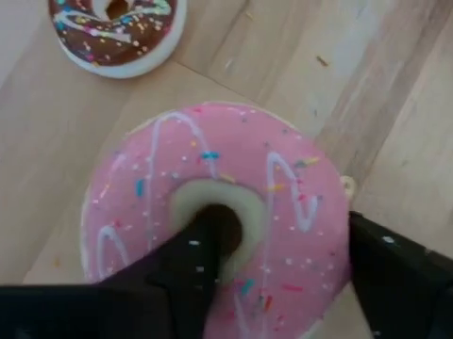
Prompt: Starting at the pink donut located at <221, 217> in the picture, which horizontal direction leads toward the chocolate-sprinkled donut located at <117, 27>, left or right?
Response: Left

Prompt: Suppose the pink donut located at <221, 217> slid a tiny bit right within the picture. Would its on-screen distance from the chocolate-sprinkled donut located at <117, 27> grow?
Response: Yes

